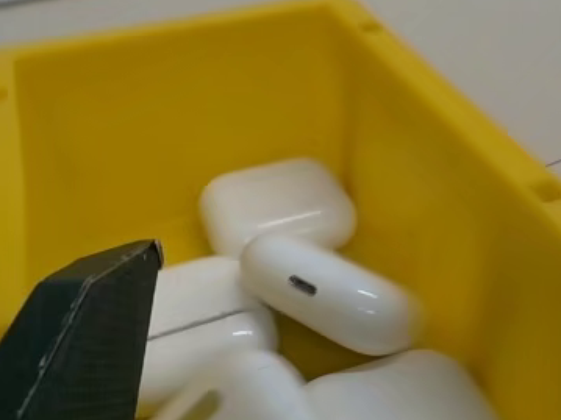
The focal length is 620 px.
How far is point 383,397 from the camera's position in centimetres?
16.5

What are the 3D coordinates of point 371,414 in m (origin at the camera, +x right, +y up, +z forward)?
(0.024, -0.054, 0.161)

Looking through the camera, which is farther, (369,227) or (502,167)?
(369,227)

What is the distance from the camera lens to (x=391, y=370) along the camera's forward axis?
17.3cm

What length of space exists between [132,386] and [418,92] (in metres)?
0.127

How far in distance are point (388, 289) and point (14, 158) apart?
0.111 m

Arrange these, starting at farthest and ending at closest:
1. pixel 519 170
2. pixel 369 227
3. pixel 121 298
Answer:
pixel 369 227
pixel 519 170
pixel 121 298

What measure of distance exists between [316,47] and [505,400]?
13.7cm

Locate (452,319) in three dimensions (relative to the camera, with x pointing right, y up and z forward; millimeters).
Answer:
(52, -33, 186)

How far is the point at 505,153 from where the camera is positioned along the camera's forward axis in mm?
154

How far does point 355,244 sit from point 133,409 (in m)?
0.161

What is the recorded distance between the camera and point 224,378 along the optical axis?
0.156 meters

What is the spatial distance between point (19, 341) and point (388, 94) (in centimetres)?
15.5

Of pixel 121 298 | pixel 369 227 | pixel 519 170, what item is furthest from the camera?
pixel 369 227

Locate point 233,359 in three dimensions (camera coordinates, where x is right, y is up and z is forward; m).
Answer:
(-0.012, -0.039, 0.162)

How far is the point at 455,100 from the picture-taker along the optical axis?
0.176m

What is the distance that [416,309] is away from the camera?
0.614 feet

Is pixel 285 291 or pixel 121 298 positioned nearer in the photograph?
pixel 121 298

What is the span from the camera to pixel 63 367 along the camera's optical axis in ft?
0.211

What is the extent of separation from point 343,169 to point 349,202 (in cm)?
1.5

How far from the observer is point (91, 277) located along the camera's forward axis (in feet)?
0.247

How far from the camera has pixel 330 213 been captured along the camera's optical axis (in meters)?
0.223

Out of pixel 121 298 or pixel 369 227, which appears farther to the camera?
pixel 369 227
